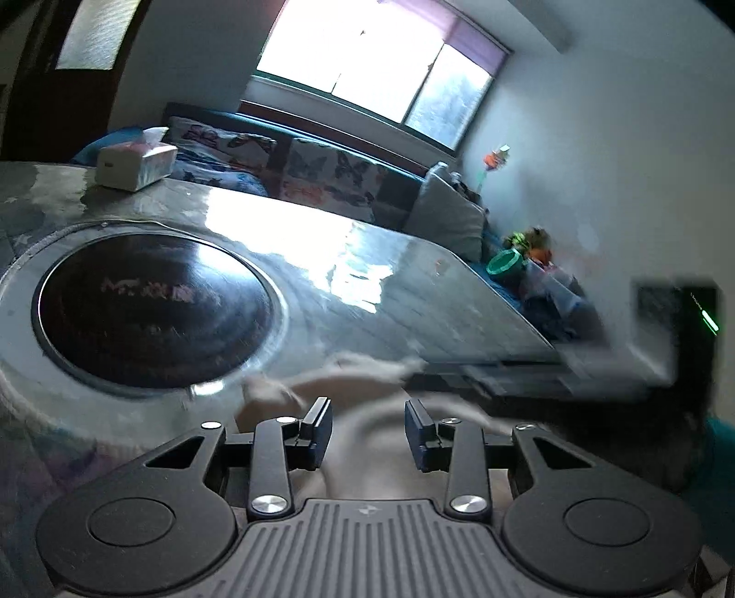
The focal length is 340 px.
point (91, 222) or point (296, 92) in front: Point (91, 222)
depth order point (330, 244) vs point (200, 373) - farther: Point (330, 244)
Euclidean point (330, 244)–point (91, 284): 0.35 meters
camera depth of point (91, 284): 0.22 meters
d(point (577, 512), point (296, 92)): 2.78 meters
